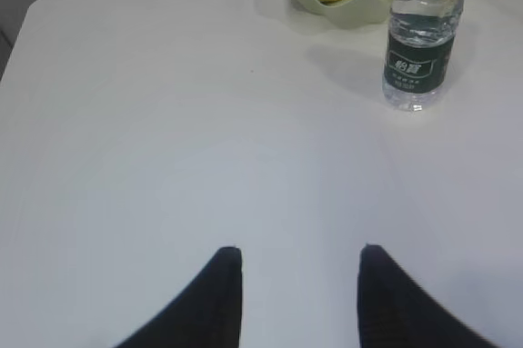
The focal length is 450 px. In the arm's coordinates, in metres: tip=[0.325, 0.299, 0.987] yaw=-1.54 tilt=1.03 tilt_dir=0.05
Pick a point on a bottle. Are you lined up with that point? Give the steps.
Bottle: at (427, 4)
Going straight down, the gripper lands: below the image
Gap right in the image ≈ 0.103 m
Gap up in the image ≈ 0.278 m
Image right, in the arm's axes = (cos(yaw), sin(yaw)) = (cos(-1.54), sin(-1.54)) = (0.031, -1.000)
Image up, in the arm's axes = (-sin(yaw), cos(yaw)) = (1.000, 0.031)
Move = gap right · image right + gap up · image up = 0.103 · (0.031, -1.000) + 0.278 · (1.000, 0.031) = (0.281, -0.094) m
Target = tip + move = (0.325, 0.299) + (0.281, -0.094) = (0.606, 0.205) m
Distance to move = √(0.281² + (-0.094)²) = 0.296 m
Lined up (within 0.02 m)? 0.296 ≥ 0.02, so no
